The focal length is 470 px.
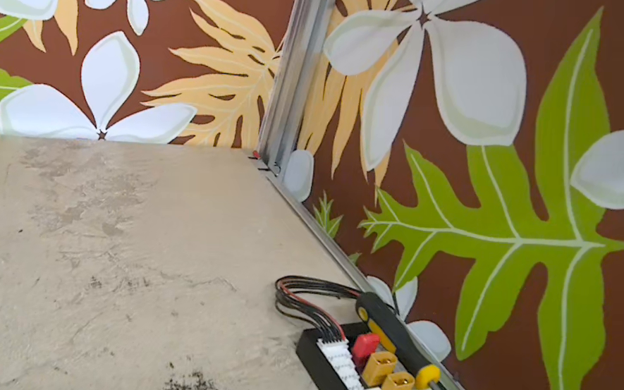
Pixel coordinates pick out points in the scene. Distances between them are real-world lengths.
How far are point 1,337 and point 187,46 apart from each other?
379mm

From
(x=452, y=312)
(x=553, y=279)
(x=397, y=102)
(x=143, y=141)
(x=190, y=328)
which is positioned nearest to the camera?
(x=190, y=328)

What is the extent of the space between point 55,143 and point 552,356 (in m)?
0.44

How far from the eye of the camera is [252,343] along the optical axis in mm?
306

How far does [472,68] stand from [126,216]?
0.29 m

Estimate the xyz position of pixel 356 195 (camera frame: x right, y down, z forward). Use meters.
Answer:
(0.040, 0.000, 0.530)

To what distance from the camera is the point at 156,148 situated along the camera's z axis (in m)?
0.50

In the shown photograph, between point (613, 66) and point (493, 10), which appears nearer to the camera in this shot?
point (613, 66)

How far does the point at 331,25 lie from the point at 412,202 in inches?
8.78

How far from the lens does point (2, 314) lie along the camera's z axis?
24.3 cm

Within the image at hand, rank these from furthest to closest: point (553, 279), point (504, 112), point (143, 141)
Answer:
point (143, 141)
point (504, 112)
point (553, 279)

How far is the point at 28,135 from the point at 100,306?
0.30 metres

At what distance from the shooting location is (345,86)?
1.801 ft

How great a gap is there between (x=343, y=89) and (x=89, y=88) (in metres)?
0.28

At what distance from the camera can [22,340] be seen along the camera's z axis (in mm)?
235

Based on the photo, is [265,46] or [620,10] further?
[265,46]

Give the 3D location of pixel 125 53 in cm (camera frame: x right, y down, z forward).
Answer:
(-20.5, -14.7, 49.3)

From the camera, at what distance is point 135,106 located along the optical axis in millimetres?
526

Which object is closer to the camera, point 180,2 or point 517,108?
point 517,108

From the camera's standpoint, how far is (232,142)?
619 millimetres

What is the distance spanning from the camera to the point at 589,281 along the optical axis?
347 millimetres

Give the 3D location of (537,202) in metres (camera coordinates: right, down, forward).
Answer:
(0.143, 0.004, 0.373)

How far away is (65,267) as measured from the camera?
29.5 cm
